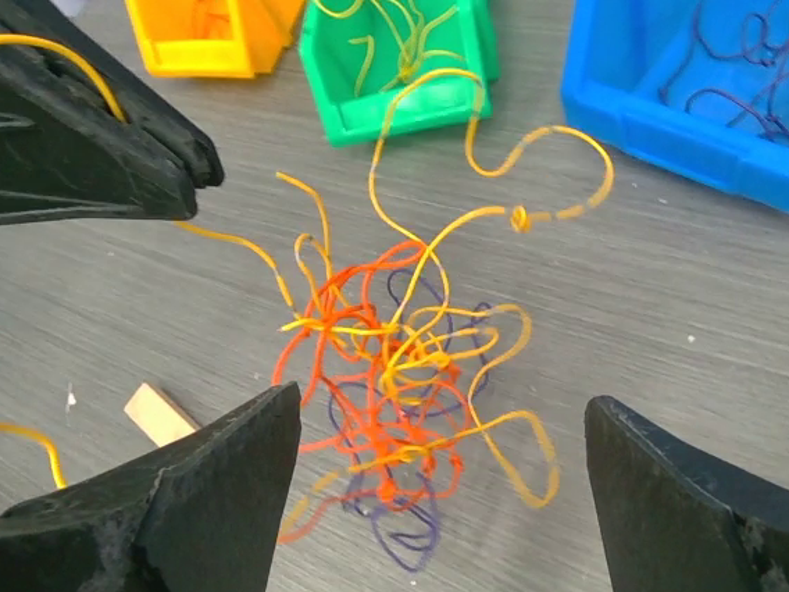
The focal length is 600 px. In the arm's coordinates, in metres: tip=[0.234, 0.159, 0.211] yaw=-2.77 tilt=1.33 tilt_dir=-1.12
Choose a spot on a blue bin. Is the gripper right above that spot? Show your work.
Blue bin: pixel (728, 89)
Where the gripper would land: (565, 516)
Gap right in the picture ~ 0.125 m
Gap up in the picture ~ 0.254 m
Picture right, in the arm's axes = (cos(yaw), sin(yaw)) = (cos(-2.77), sin(-2.77)) = (-0.932, -0.363)
Picture up, in the arm's axes = (-sin(yaw), cos(yaw)) = (0.363, -0.932)
Move = gap right * picture right + gap up * picture up = 0.125 * (-0.932, -0.363) + 0.254 * (0.363, -0.932) = (-0.024, -0.282) m
Goal = tip + move = (0.234, 0.159) + (-0.024, -0.282) = (0.210, -0.123) m
Distance to move = sqrt((-0.024)**2 + (-0.282)**2) = 0.283 m
Lined up (within 0.02 m)? 0.283 >= 0.02, so no
